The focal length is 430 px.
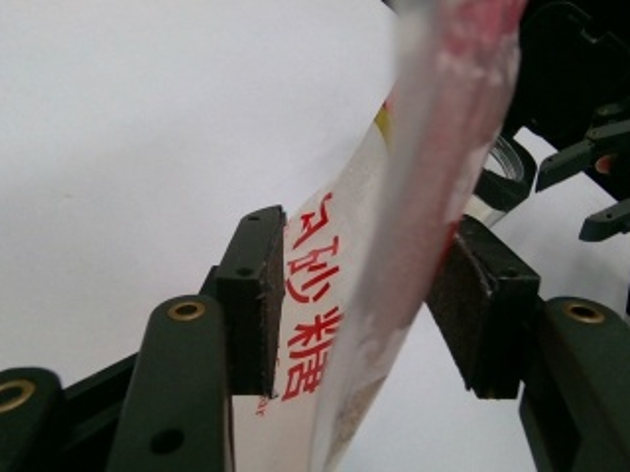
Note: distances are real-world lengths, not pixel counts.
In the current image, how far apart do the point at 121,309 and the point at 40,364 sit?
0.129 feet

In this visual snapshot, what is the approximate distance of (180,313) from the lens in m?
0.073

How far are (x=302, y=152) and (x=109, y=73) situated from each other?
144 mm

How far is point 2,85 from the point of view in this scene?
0.809ft

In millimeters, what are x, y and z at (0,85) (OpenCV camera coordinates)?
(-183, -88, 246)

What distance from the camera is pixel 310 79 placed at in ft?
1.281

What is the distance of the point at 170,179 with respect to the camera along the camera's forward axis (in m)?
0.260

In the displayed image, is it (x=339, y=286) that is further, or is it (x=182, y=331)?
(x=339, y=286)

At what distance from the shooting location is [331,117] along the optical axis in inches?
14.67

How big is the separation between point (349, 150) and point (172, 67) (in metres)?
0.151

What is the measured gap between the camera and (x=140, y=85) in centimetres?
29.5

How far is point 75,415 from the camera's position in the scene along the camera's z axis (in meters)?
0.063

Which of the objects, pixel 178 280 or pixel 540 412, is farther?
pixel 178 280

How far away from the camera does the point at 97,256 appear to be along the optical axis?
0.213m

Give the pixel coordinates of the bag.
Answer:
[447,101]

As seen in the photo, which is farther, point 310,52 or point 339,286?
point 310,52

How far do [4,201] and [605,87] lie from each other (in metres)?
0.361

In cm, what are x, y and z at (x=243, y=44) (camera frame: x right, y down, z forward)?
(-6.4, -17.0, 37.7)
